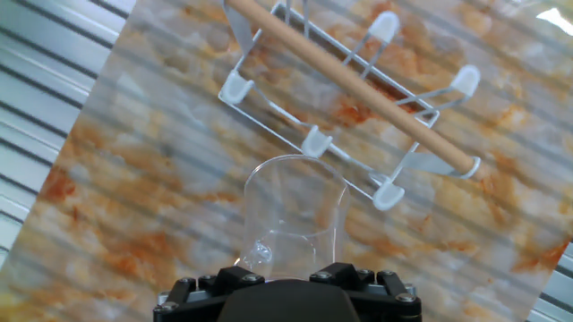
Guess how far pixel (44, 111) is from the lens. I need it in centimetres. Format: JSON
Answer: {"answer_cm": 49}
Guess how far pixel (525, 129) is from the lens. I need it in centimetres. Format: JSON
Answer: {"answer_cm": 50}
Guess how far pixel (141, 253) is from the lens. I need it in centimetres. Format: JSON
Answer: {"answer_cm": 50}
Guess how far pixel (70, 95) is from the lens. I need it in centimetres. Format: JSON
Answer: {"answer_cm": 49}
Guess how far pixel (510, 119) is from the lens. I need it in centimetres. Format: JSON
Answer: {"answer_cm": 50}
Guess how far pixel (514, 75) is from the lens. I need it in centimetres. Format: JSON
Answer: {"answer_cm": 50}
